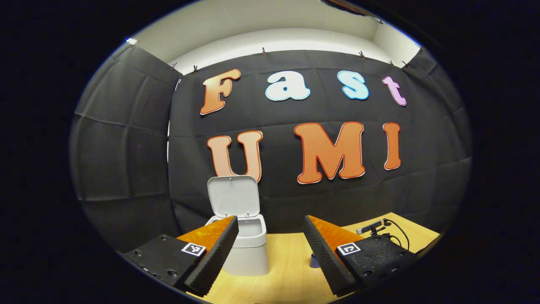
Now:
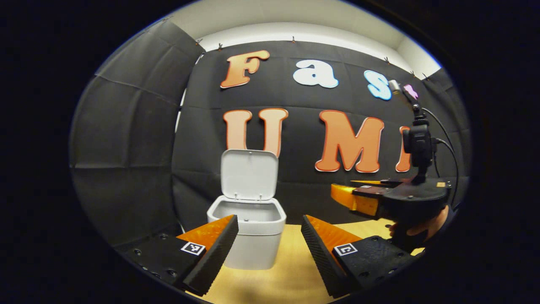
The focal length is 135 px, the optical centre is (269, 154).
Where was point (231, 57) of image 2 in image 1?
[206, 80]
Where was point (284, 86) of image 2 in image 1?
[257, 105]
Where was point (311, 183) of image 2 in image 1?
[297, 196]
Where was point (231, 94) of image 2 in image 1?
[211, 120]
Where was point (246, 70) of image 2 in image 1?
[221, 93]
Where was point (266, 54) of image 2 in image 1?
[238, 73]
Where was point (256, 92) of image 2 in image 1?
[232, 116]
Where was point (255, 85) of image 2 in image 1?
[230, 109]
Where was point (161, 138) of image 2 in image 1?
[155, 168]
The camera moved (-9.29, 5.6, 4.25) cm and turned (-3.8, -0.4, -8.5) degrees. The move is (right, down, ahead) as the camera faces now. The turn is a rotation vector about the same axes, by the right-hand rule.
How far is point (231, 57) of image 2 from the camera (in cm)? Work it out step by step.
In image 1: (206, 80)
Lens distortion: too large to triangulate
Depth by eye ≈ 69.3 cm
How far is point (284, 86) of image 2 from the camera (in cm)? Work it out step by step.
In image 1: (257, 105)
Lens distortion: too large to triangulate
Depth by eye ≈ 63.7 cm
